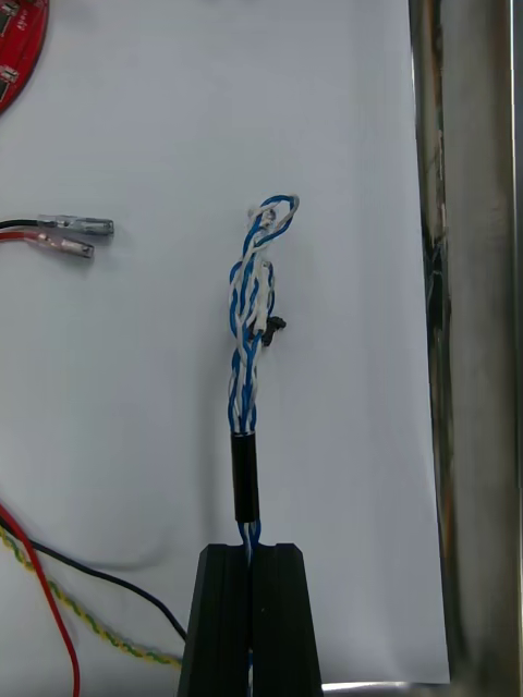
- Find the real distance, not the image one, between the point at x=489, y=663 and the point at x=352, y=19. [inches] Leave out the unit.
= 8.7
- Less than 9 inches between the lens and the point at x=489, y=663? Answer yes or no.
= Yes.
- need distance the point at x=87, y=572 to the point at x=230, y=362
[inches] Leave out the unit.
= 3.5
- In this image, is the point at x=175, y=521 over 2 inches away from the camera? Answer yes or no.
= Yes.
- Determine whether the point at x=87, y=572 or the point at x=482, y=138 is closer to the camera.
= point at x=482, y=138
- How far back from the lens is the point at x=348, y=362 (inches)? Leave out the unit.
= 5.9
